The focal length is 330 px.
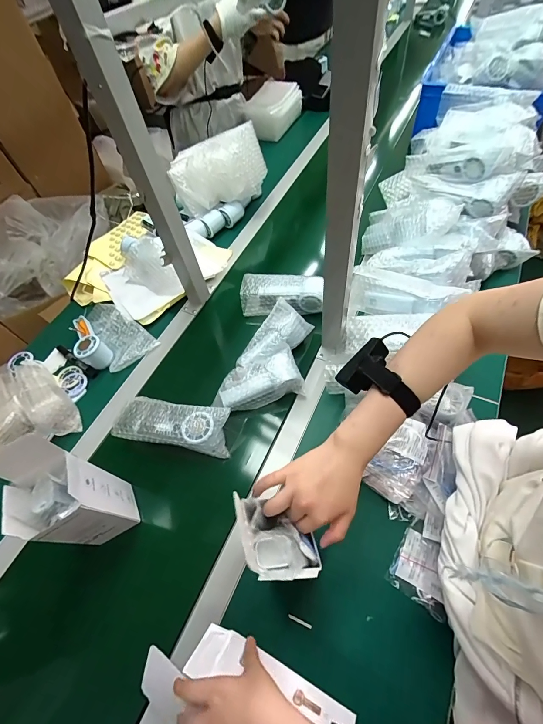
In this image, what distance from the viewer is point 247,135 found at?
2.699 ft

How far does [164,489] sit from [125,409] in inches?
8.63

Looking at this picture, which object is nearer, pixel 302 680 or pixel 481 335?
pixel 481 335

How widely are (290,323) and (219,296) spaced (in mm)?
295

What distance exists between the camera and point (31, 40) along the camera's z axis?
121.6 centimetres

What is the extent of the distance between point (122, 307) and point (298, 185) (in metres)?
0.981

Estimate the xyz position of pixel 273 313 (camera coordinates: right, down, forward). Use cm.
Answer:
(0.3, -10.0, 68.4)

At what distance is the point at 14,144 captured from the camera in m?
1.458

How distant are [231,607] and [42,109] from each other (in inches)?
75.63

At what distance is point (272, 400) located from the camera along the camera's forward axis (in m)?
0.622

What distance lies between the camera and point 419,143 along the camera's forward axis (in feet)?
2.857

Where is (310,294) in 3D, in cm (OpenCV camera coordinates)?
(8.3, -14.5, 70.4)

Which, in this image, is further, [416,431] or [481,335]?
[416,431]

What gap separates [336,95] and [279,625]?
0.634 m

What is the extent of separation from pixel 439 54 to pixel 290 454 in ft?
3.637

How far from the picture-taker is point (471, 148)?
660 mm

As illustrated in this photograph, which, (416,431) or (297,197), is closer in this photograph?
(416,431)

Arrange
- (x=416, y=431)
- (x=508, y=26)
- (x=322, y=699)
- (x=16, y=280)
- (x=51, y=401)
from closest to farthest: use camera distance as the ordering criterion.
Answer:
(x=322, y=699) < (x=416, y=431) < (x=51, y=401) < (x=508, y=26) < (x=16, y=280)

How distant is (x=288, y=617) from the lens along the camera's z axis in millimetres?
461

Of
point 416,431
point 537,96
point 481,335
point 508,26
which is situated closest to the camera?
point 481,335

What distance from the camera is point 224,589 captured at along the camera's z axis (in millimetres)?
469

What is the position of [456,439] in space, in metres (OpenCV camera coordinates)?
(0.275, 0.115, 0.489)

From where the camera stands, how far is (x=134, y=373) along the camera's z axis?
67.8 centimetres
